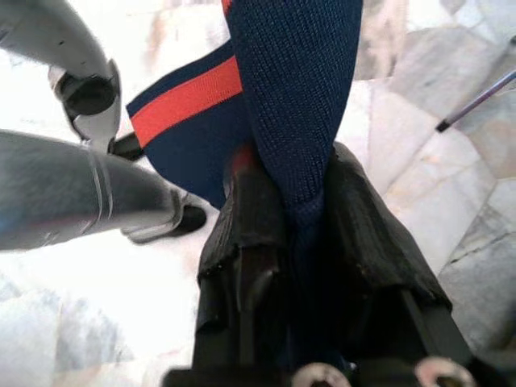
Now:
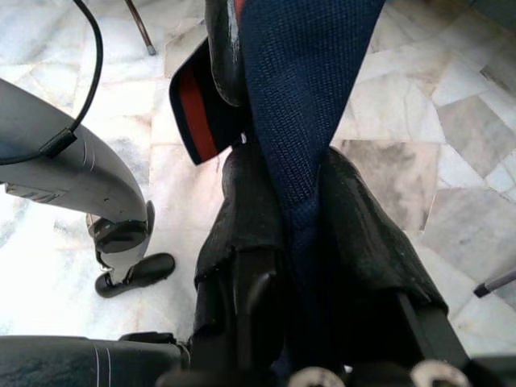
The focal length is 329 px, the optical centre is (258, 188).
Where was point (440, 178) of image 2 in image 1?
[409, 20]
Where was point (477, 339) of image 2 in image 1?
[436, 167]
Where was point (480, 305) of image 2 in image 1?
[440, 139]
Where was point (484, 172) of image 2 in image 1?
[454, 7]
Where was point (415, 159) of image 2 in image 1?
[384, 2]
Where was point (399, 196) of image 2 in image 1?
[367, 44]
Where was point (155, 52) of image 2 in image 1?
out of view
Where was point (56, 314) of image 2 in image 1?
hidden
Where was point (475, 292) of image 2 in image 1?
[437, 128]
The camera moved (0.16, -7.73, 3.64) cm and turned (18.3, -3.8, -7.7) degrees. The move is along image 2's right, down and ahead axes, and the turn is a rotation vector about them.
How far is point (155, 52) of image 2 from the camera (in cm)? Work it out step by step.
Same point in image 1: out of view, so can't triangulate
Depth ≈ 110.7 cm
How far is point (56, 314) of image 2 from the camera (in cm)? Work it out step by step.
Same point in image 1: hidden, so can't triangulate
Depth ≈ 73.6 cm
